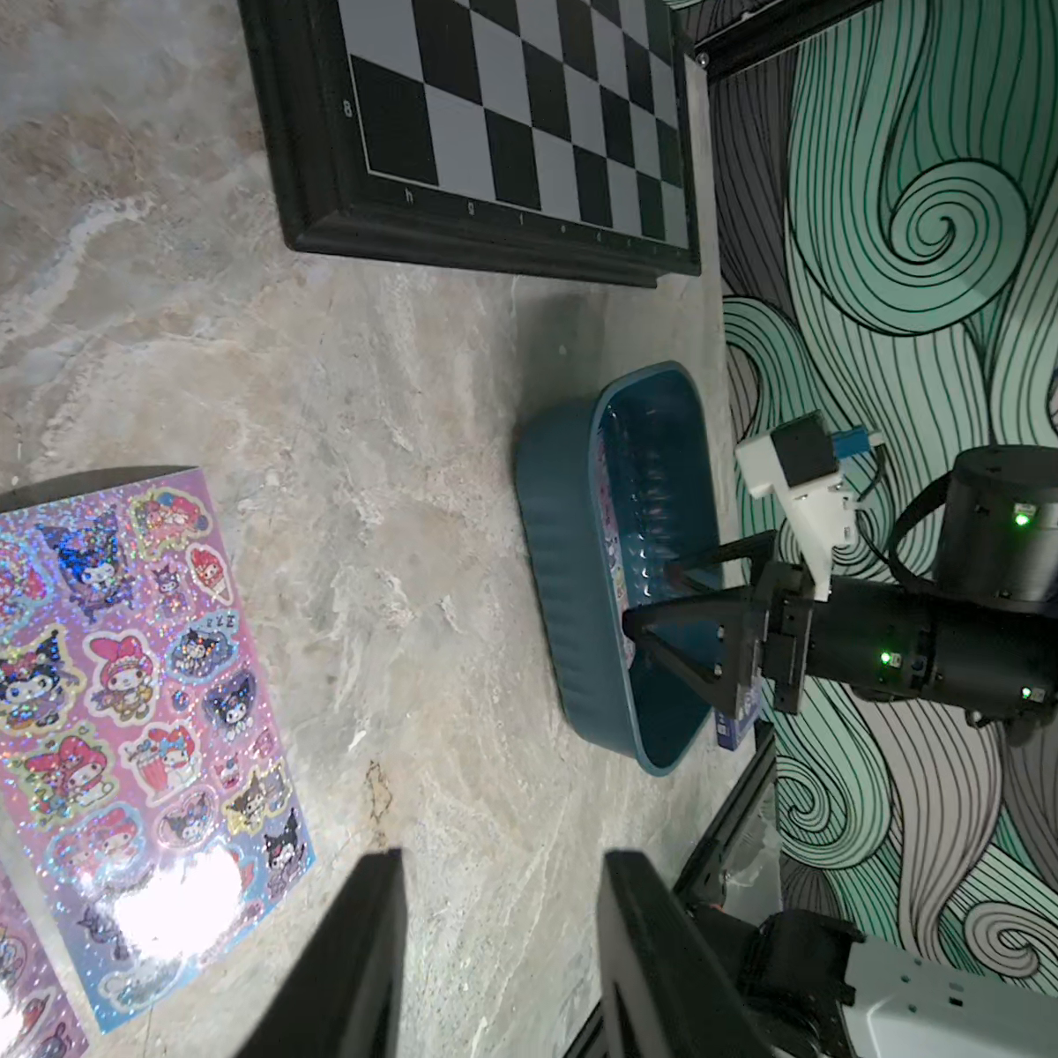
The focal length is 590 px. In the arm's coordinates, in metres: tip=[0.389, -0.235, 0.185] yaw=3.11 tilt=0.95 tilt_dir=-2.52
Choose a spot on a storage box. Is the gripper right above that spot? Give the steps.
Storage box: pixel (569, 588)
Spot straight below the gripper: (139, 708)
Offset right in the picture ≈ 0.223 m
Offset up in the picture ≈ 0.035 m
Picture right, in the arm's axes = (cos(yaw), sin(yaw)) = (cos(3.11), sin(3.11)) = (-1.000, 0.032)
Picture up, in the arm's axes = (-sin(yaw), cos(yaw)) = (-0.032, -1.000)
Move = offset right × picture right + offset up × picture up = 0.223 × (-1.000, 0.032) + 0.035 × (-0.032, -1.000) = (-0.224, -0.028) m
Goal = tip + move = (0.389, -0.235) + (-0.224, -0.028) = (0.165, -0.263) m
Length of the move = √((-0.224)² + (-0.028)²) = 0.226 m
Lined up (within 0.02 m)? 0.226 ≥ 0.02, so no
